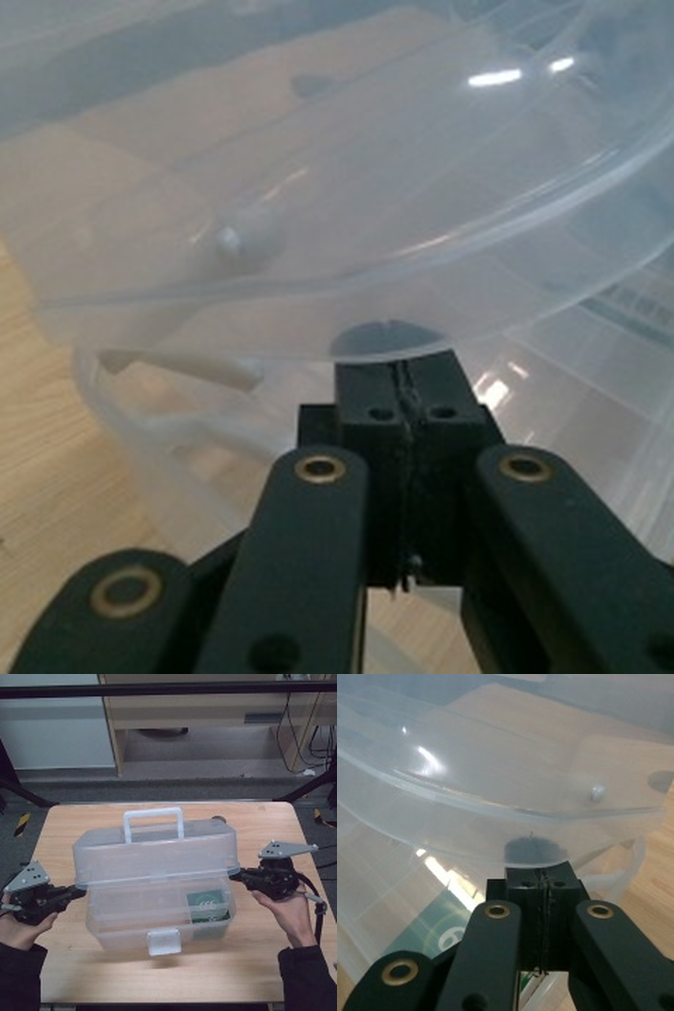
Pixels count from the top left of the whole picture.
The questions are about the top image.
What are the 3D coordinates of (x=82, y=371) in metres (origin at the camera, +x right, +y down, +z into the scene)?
(-0.130, 0.018, 0.308)

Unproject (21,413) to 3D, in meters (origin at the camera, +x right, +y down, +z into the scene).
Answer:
(-0.158, 0.039, 0.299)

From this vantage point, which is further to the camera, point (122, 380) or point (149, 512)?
point (122, 380)

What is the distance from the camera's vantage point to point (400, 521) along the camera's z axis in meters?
0.08

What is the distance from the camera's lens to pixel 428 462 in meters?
0.08

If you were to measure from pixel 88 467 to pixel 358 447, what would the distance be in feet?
0.78

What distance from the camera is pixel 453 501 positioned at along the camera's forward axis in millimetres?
84

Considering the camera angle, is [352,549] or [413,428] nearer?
[352,549]

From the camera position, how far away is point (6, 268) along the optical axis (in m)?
0.37

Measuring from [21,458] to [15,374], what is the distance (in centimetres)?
5.3

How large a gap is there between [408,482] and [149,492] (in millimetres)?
218

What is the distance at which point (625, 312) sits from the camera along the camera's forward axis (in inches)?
14.49

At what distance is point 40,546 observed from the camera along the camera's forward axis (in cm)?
25.7

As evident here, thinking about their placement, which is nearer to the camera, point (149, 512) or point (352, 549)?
point (352, 549)

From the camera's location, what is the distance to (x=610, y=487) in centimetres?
28.5

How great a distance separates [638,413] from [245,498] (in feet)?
0.67

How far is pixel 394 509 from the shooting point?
0.275ft

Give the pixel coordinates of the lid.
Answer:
(358, 169)
